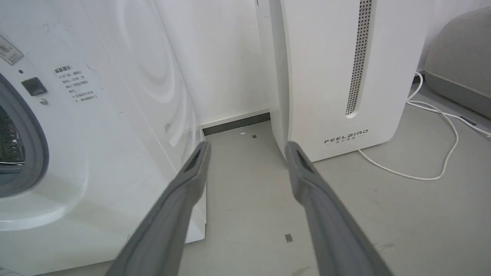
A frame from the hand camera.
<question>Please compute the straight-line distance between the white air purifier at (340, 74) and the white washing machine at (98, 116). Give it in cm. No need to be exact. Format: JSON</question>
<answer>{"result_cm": 49}</answer>
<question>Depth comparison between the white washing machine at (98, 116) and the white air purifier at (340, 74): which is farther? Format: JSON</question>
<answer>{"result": "white air purifier"}</answer>
